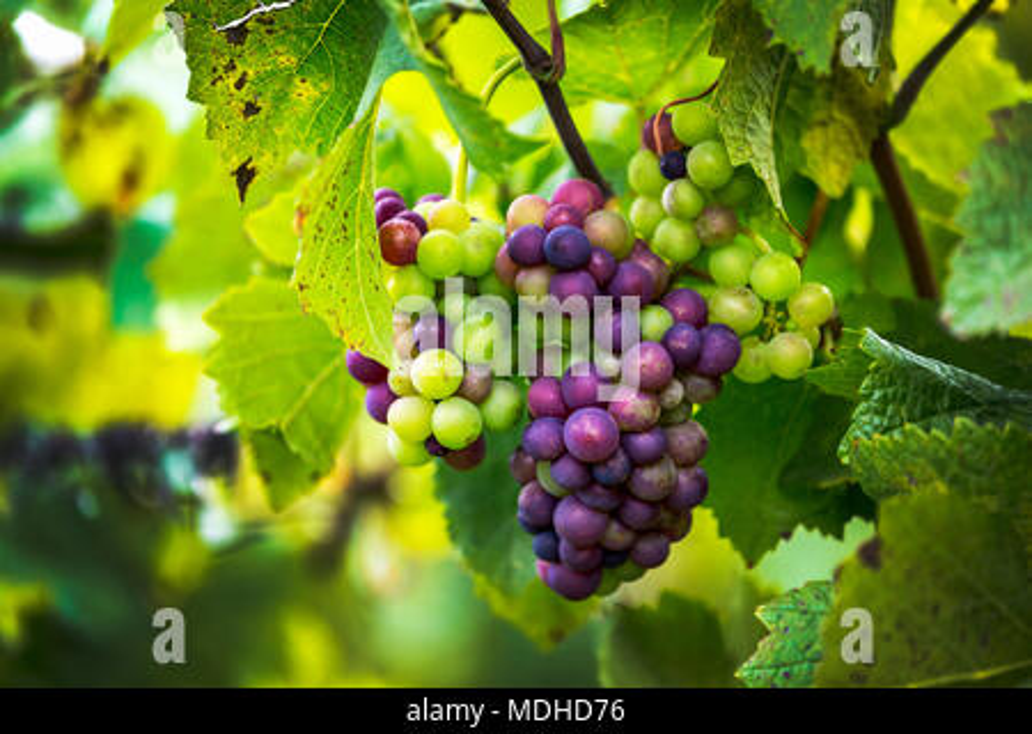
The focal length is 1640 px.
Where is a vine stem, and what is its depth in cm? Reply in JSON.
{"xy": [485, 99], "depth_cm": 40.7}
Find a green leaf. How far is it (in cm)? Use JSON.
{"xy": [347, 246], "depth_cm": 38.6}
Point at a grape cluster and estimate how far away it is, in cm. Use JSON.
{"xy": [611, 400], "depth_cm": 38.0}
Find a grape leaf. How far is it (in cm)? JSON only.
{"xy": [503, 547], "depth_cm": 48.2}
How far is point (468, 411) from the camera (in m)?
0.39
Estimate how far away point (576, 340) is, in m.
0.39
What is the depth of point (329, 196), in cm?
38.5
